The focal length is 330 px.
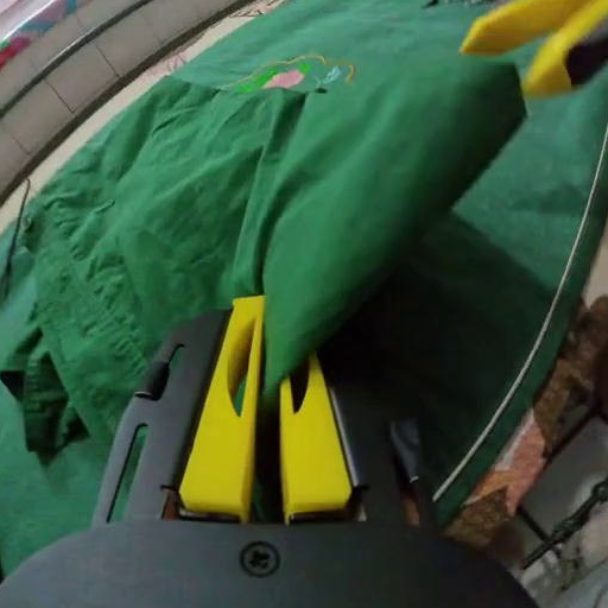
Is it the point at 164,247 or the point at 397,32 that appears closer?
the point at 164,247

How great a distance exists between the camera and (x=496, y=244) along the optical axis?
0.853 feet

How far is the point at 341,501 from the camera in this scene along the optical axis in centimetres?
6.3

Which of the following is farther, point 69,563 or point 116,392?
point 116,392

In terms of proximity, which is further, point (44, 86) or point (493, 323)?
point (44, 86)

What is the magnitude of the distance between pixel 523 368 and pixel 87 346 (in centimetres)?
37.5

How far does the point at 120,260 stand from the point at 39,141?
1230mm

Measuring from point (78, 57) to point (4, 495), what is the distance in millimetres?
1450

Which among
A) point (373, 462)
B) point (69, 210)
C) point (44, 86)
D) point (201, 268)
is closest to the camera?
point (373, 462)

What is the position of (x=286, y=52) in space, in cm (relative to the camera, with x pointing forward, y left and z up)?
(53.1, 2.2, 47.9)

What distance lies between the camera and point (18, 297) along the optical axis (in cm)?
42.6

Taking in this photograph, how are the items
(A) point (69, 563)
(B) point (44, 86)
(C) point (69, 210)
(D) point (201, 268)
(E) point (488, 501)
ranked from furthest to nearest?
(B) point (44, 86) → (C) point (69, 210) → (D) point (201, 268) → (E) point (488, 501) → (A) point (69, 563)

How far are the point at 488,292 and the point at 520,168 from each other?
15.5 centimetres

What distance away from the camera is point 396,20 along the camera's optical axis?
509 mm

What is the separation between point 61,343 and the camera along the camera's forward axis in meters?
0.28

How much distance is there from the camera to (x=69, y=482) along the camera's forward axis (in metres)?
0.26

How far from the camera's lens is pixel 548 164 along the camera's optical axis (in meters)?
0.28

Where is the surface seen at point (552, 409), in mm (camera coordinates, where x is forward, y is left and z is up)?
(215, -198, -81)

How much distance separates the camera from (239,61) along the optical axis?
564 millimetres

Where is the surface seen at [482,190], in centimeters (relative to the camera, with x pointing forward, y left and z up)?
(28.5, -17.2, 10.7)

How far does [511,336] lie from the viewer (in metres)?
0.23

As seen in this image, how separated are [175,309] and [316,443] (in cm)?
23.9

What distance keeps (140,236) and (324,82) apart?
370 millimetres
